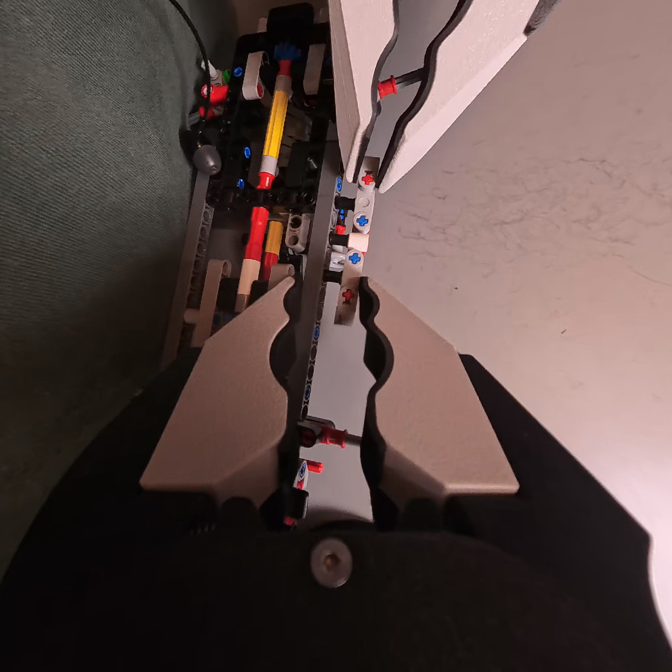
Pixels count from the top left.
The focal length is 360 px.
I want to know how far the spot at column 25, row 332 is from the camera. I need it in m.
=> I'd say 0.097 m.
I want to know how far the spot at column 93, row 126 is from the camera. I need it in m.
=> I'd say 0.107 m.
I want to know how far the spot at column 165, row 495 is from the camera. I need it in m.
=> I'd say 0.064 m.
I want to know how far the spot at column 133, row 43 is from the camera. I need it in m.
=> I'd say 0.118 m.
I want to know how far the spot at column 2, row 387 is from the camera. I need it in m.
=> I'd say 0.094 m.
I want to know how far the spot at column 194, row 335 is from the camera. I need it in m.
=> I'd say 0.159 m.
